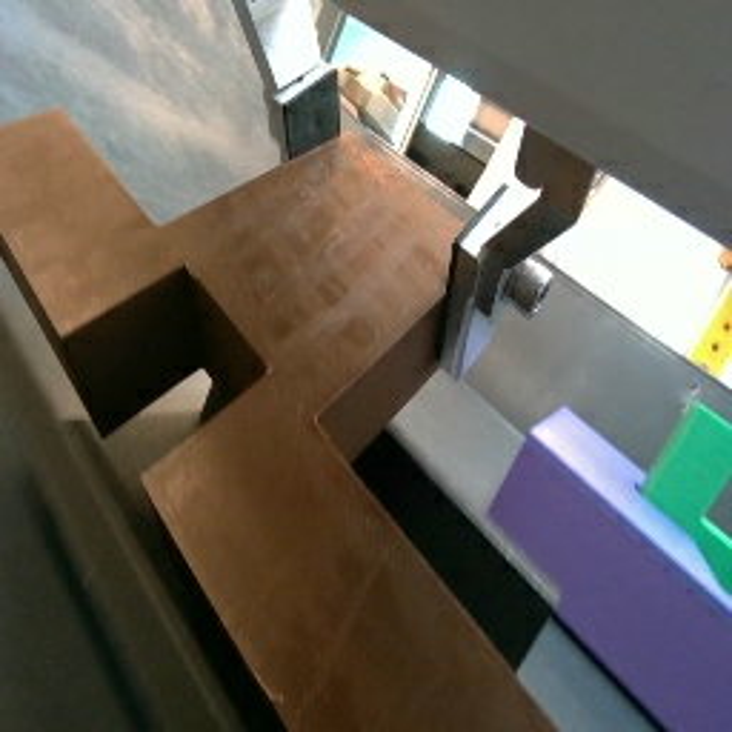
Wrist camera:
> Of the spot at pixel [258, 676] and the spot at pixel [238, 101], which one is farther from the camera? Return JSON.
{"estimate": "spot at pixel [238, 101]"}
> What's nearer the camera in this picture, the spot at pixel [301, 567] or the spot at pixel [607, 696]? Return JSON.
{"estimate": "spot at pixel [301, 567]"}
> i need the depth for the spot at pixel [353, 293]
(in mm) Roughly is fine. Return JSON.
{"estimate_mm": 107}
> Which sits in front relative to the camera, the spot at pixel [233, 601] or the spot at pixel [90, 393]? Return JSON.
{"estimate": "spot at pixel [233, 601]"}
